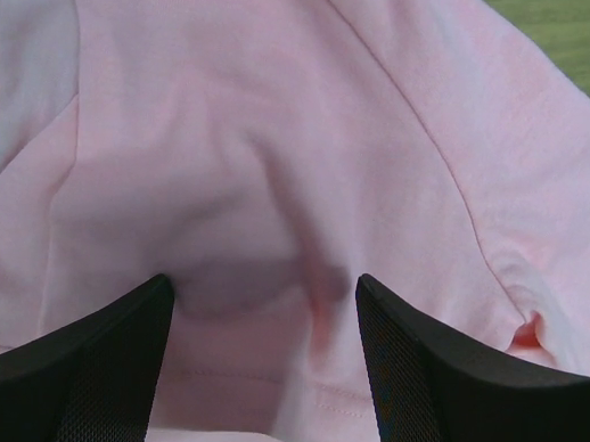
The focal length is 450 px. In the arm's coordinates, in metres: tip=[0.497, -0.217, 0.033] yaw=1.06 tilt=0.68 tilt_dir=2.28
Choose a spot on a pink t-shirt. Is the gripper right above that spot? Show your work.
Pink t-shirt: at (262, 125)
Where the gripper would land: (257, 279)
Error right in the image ~ 0.003 m
Error up in the image ~ 0.051 m
Image right, in the arm's axes = (cos(yaw), sin(yaw)) = (cos(1.06), sin(1.06)) = (0.489, 0.872)
Image up, in the arm's axes = (-sin(yaw), cos(yaw)) = (-0.872, 0.489)
Move = error right * image right + error up * image up = 0.003 * (0.489, 0.872) + 0.051 * (-0.872, 0.489) = (-0.043, 0.028) m
New position = tip + move = (0.497, -0.217) + (-0.043, 0.028) = (0.454, -0.189) m
Length of the move = sqrt((-0.043)**2 + 0.028**2) = 0.051 m
Lined up (within 0.02 m)? 0.051 >= 0.02, so no
